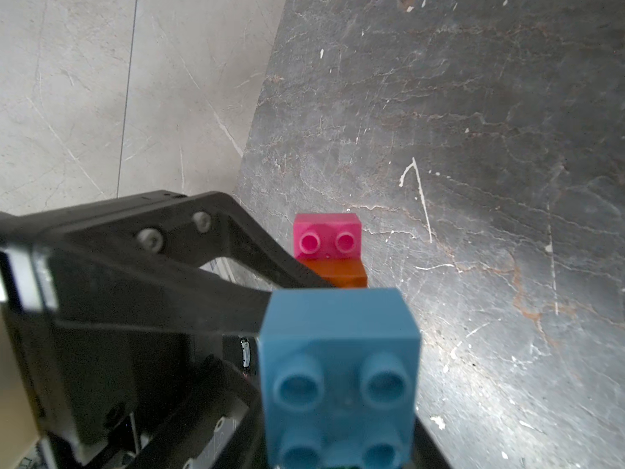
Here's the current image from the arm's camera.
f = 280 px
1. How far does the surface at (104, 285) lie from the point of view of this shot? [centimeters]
7.6cm
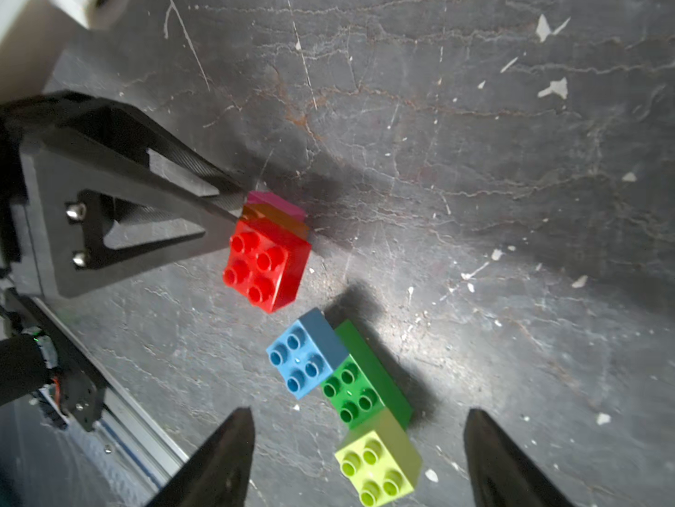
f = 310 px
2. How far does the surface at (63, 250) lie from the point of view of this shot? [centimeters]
13.9cm
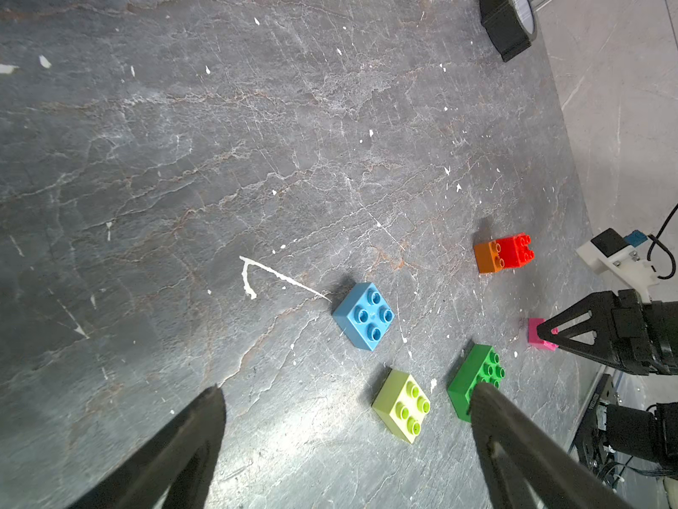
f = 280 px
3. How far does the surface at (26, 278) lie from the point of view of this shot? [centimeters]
12.2cm
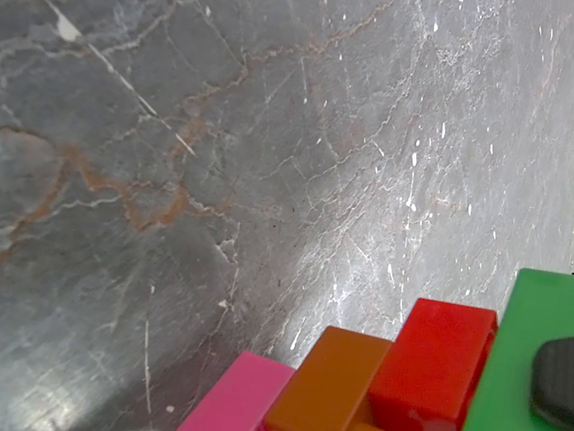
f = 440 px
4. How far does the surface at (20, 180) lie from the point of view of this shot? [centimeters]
7.5cm
